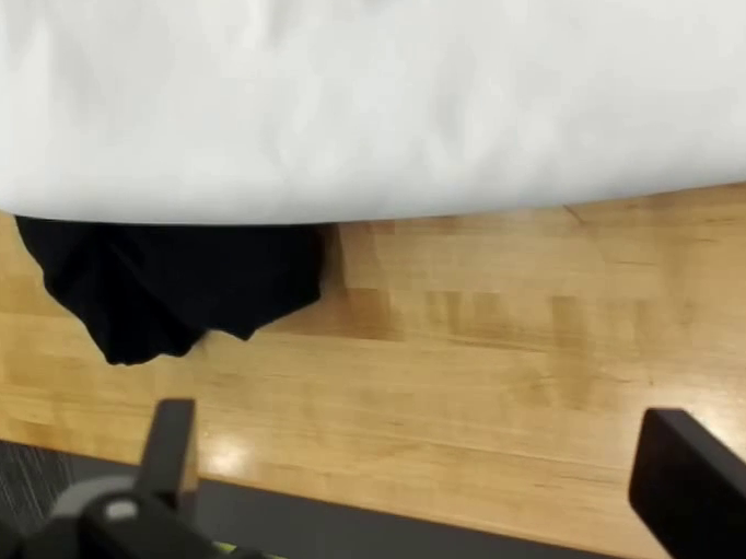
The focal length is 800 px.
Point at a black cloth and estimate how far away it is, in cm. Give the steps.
Pixel: (186, 283)
Edge pixels: (46, 290), (318, 298)
Size in pixels = √((318 − 46)² + (298 − 290)²) = 272 px
Real size ≈ 13.6 cm
Distance = focal length × real size / size in pixels = 800 × 13.6 / 272 = 40.0 cm
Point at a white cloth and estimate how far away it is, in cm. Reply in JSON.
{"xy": [339, 77], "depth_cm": 30.0}
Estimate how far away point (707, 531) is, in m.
0.13
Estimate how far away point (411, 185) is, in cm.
29.7
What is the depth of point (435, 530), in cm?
41.3
